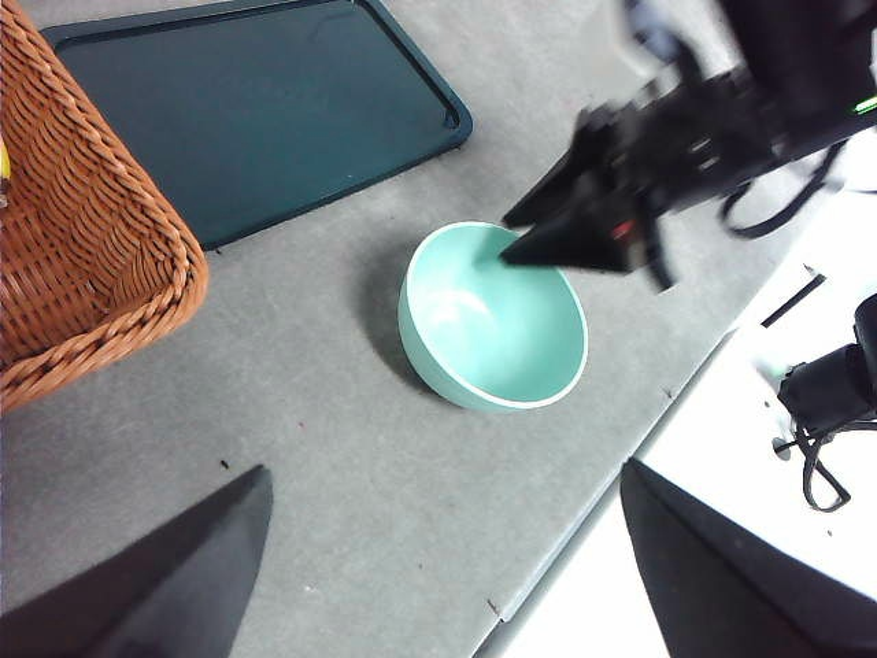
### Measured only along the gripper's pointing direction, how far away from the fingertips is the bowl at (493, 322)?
29.0 cm.

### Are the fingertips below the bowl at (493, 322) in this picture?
Yes.

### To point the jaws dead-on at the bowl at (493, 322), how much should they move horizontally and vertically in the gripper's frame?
Right 3.0 cm, down 7.2 cm.

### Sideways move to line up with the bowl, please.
Right 3.0 cm.

